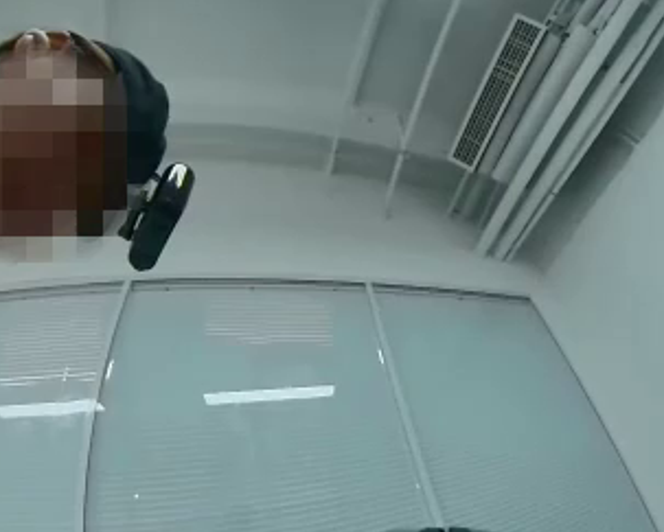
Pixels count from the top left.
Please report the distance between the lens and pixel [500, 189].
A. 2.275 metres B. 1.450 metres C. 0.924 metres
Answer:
A
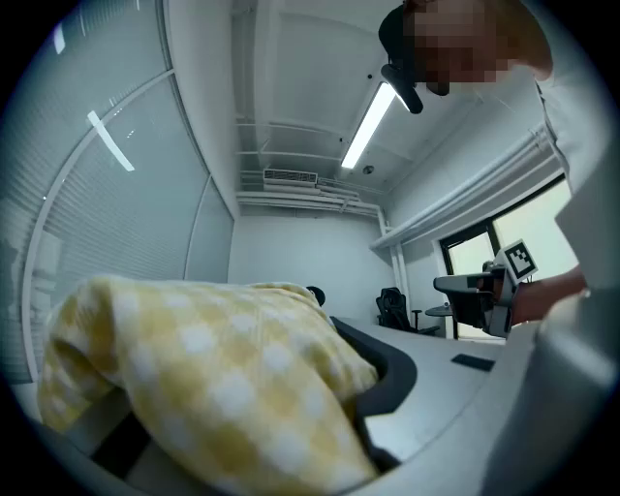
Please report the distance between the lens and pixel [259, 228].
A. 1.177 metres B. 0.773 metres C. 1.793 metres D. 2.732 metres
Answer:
D
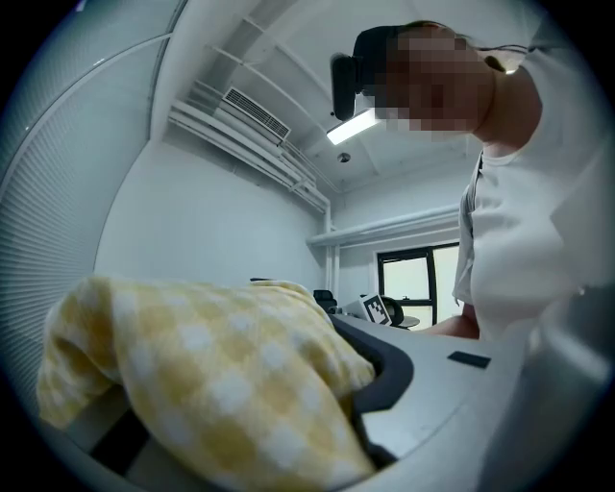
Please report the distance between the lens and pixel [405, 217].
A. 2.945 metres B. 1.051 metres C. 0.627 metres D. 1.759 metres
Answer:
D
